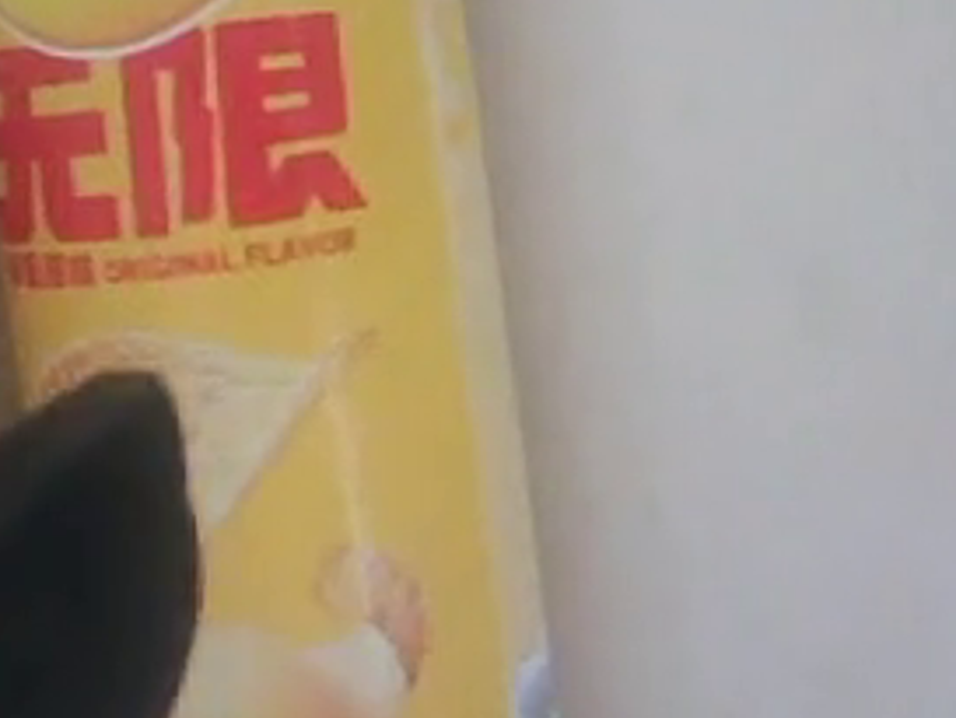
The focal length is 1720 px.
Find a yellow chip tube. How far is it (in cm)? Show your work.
Position in the image: (232, 285)
Edge pixels: (12, 290), (488, 205)
Apparent size = √((488 − 12)² + (290 − 205)²) = 484 px
Real size ≈ 6.1 cm
Distance from the camera = focal length × real size / apparent size = 1720 × 6.1 / 484 = 21.7 cm
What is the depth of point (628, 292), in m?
0.273
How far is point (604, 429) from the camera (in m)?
0.277
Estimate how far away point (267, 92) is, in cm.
21.3
